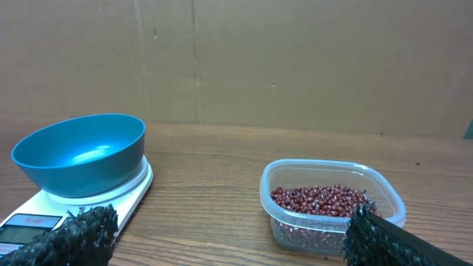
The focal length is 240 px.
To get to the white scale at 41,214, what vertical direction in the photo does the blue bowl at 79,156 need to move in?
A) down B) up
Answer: A)
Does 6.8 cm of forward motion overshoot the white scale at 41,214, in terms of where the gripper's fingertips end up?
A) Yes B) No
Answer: B)
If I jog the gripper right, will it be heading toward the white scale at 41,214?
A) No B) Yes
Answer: A)
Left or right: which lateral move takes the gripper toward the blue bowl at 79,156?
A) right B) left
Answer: B)
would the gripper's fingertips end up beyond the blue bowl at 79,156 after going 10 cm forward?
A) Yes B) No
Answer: B)
